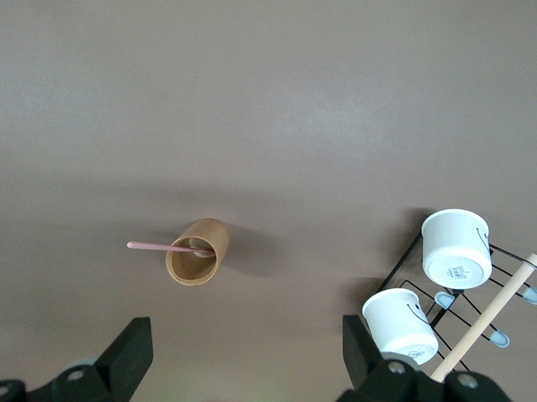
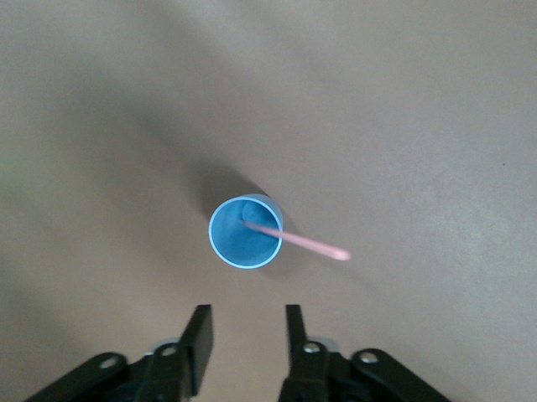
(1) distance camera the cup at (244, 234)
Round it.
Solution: 16 inches
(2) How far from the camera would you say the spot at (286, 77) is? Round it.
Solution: 16 inches
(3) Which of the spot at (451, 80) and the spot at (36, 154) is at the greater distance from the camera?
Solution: the spot at (36, 154)
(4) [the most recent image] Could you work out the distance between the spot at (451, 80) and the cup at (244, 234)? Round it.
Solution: 12 inches
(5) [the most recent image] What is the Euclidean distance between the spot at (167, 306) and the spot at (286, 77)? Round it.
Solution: 14 inches
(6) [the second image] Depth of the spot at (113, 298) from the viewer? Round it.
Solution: 20 inches
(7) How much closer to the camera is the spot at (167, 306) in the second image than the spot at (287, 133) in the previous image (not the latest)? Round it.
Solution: 3 inches
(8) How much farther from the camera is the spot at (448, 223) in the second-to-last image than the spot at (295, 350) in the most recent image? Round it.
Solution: 15 inches
